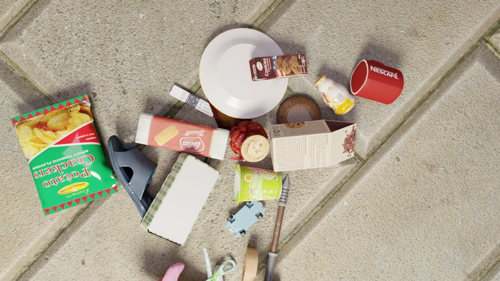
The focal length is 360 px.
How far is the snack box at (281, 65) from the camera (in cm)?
88.2
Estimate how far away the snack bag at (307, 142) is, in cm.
88.1
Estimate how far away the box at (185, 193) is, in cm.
86.6
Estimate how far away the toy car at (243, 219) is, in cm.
92.5
